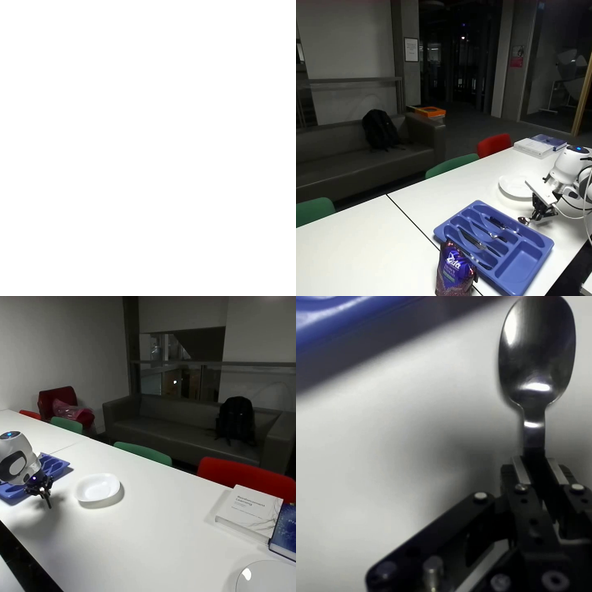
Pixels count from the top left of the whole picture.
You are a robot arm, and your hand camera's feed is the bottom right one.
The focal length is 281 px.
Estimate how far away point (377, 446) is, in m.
0.162
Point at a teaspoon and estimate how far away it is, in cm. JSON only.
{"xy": [537, 349], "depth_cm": 15.5}
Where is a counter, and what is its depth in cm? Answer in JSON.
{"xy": [364, 460], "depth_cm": 16.1}
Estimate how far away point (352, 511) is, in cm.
16.5
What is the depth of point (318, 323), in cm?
10.3
